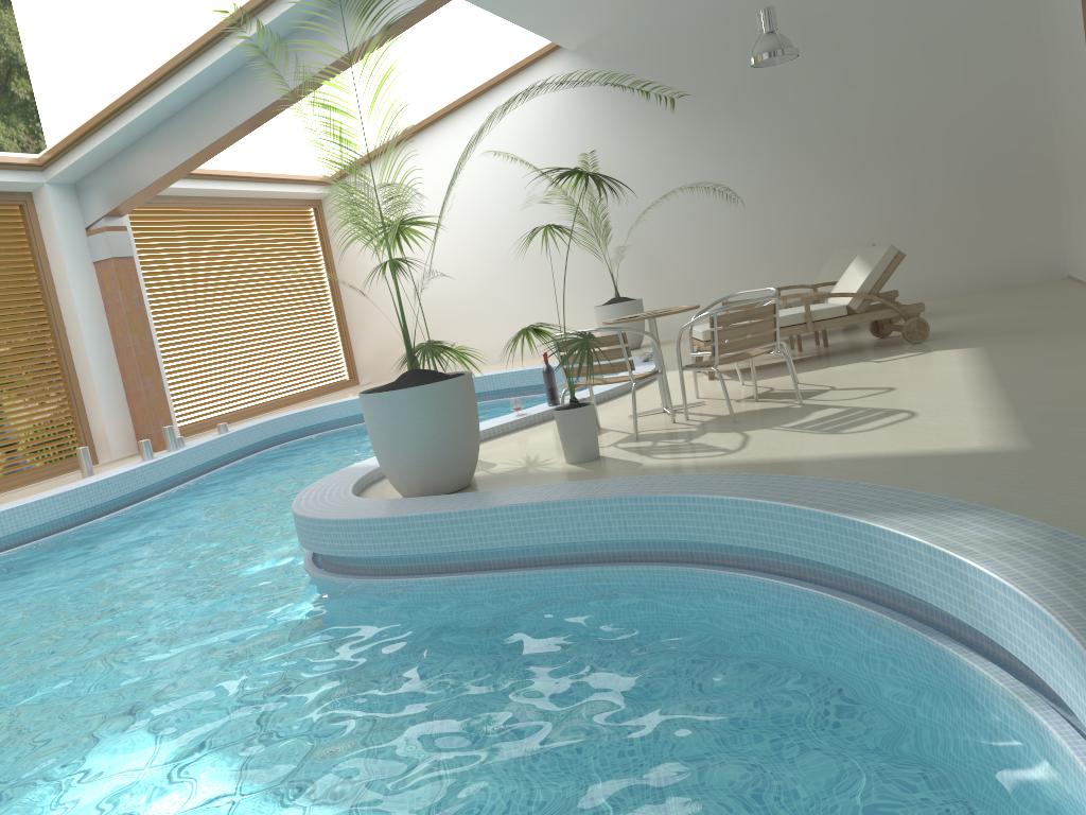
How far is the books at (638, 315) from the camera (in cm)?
668.6
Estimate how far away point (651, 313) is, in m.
6.644
